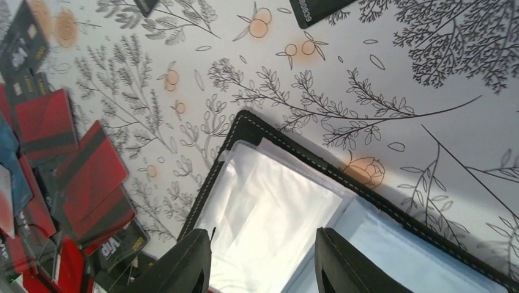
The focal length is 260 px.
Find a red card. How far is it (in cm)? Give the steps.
Location: (46, 122)
Edges: (38, 97), (52, 156)
Size in pixels = sqrt((52 - 38)^2 + (156 - 97)^2) = 61 px
True size ≈ 5.5 cm
Distance from the camera = focal length * true size / size in pixels = 260 * 5.5 / 61 = 23.4 cm
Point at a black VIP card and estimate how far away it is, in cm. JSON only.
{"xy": [308, 13], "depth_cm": 12.6}
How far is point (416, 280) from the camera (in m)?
0.112
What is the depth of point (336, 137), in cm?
13.0
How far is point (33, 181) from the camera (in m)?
0.265
